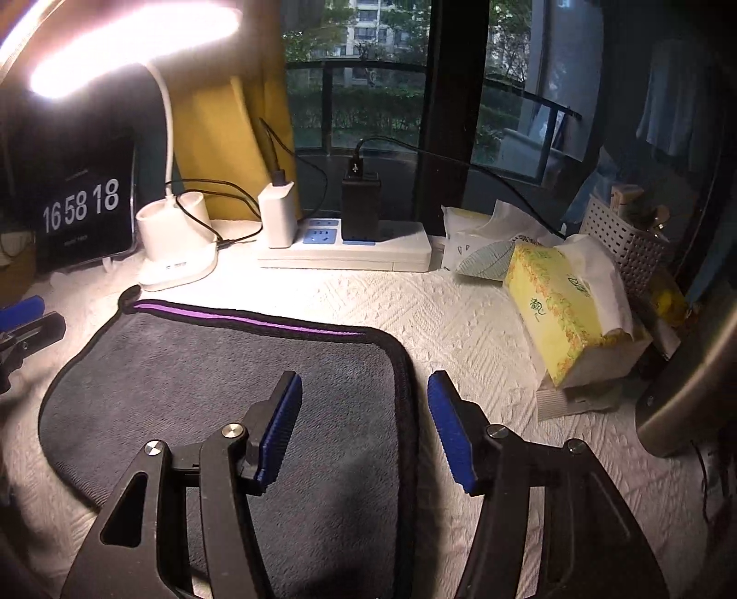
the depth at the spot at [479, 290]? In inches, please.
11.0

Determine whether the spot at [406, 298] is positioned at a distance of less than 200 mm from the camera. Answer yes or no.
No.

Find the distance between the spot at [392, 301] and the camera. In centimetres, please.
25.9

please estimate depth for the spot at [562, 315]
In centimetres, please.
15.7

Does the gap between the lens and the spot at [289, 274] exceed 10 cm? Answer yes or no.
Yes.

